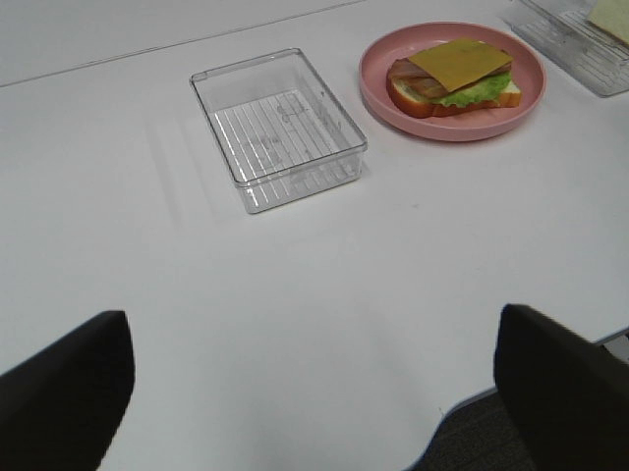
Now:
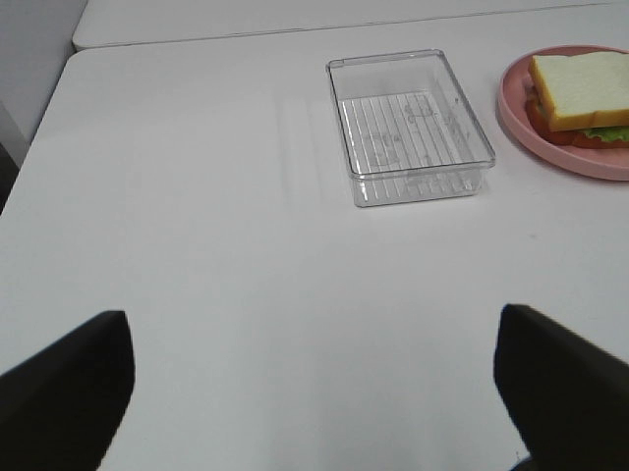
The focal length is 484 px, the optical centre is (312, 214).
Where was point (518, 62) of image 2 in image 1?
[370, 48]
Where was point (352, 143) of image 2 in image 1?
[232, 153]
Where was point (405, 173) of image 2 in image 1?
[288, 171]
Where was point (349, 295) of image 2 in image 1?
[258, 303]
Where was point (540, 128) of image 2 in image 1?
[402, 105]
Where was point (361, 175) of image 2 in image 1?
[247, 182]
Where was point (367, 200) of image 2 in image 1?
[257, 206]
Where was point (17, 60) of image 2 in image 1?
out of view
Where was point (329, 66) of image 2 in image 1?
[193, 80]
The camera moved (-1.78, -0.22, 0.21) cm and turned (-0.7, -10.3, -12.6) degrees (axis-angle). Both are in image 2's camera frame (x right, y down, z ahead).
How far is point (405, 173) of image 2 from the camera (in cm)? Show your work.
In image 1: (288, 171)
Lens distortion: small
Corrected for the turn = (288, 171) rotated by (0.7, 10.3, 12.6) degrees = (385, 170)
Parallax in x = 385 - 405 = -20 px
Pixels from centre = 385 - 312 = 73 px
Depth = (focal length * move right - pixels from centre * move ahead) / parallax = (484 * (-1.78) - 73 * 0.21) / (-20) = (-861.52 - 15.33) / (-20) = -876.85 / (-20) = 43.8 cm
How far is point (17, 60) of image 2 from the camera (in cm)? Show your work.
In image 1: out of view, so can't triangulate
Estimated depth ~ 54.9 cm
